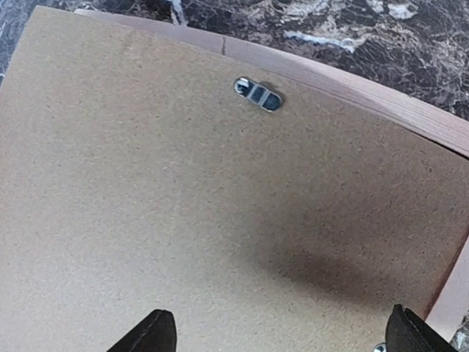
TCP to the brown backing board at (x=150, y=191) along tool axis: 59 millimetres
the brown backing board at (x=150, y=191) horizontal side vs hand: left
